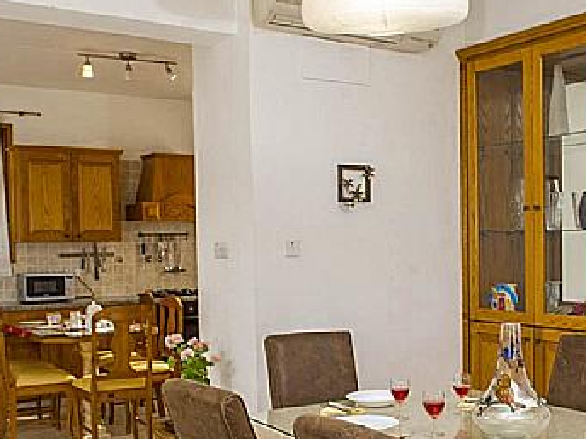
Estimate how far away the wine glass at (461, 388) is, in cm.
290.0
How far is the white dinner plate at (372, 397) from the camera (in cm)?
314.3
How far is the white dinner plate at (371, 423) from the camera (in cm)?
279.6
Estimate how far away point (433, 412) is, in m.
2.586
